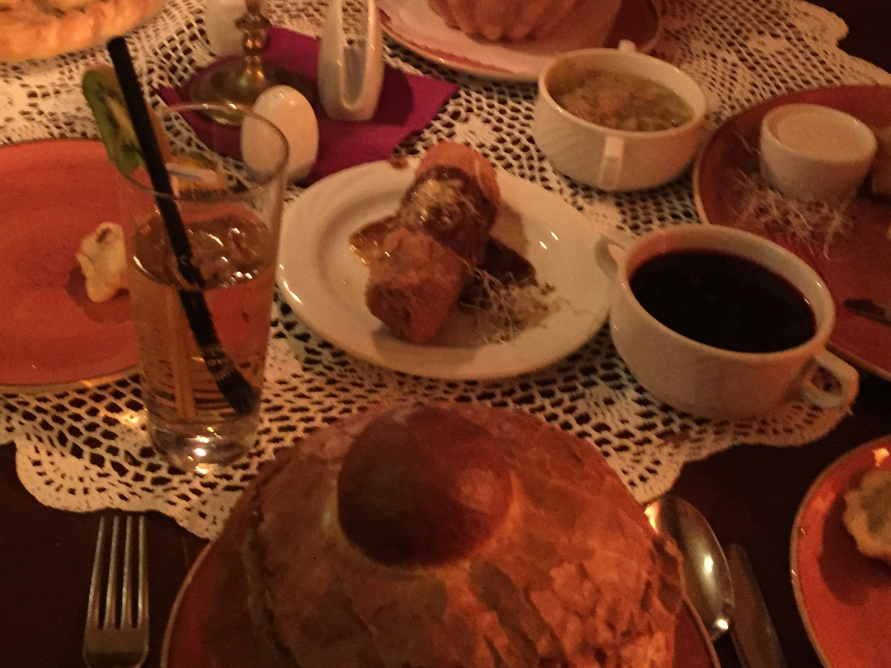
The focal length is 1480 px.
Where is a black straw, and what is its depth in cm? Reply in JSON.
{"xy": [180, 239], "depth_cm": 66.3}
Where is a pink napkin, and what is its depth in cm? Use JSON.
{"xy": [342, 138], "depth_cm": 91.3}
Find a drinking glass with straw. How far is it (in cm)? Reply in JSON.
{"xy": [199, 267], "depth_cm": 67.2}
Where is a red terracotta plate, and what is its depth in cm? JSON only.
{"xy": [625, 28], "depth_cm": 102.9}
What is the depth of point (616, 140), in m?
0.851
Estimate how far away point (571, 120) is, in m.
0.865
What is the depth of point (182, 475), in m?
0.689
